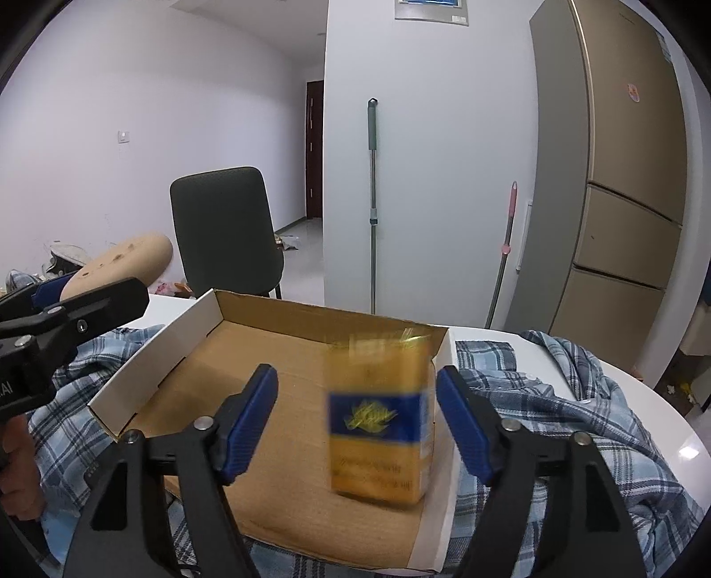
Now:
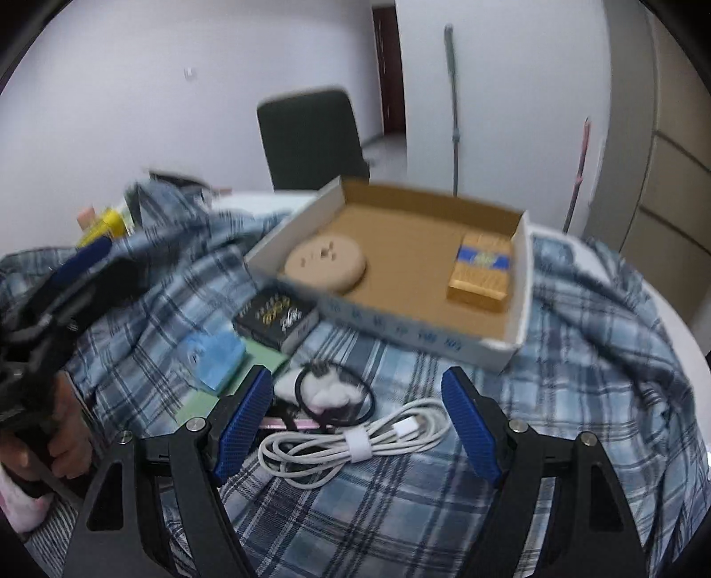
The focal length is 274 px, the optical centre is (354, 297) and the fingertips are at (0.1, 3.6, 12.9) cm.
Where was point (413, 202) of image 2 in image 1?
[299, 319]
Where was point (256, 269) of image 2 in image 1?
[104, 416]
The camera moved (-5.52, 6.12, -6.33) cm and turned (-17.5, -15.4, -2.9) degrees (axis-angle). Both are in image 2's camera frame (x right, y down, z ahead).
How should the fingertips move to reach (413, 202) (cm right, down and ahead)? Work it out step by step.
In image 1: (299, 319)
Lens distortion: too large to triangulate
Estimated depth ≈ 31.7 cm
Right of the camera ≈ 7.3 cm
Down from the camera ≈ -11.7 cm
From the fingertips = (right, down, depth) - fingertips = (7.3, -11.7, 31.7) - (0.1, 3.6, 12.9) = (7.2, -15.3, 18.8) cm
Between the fingers? no
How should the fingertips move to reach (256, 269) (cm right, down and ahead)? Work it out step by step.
In image 1: (104, 416)
Lens distortion: too large to triangulate
Estimated depth ≈ 24.0 cm
Right of the camera ≈ -9.0 cm
Down from the camera ≈ -2.6 cm
From the fingertips = (right, down, depth) - fingertips = (-9.0, -2.6, 24.0) - (0.1, 3.6, 12.9) = (-9.1, -6.2, 11.1) cm
Between the fingers? no
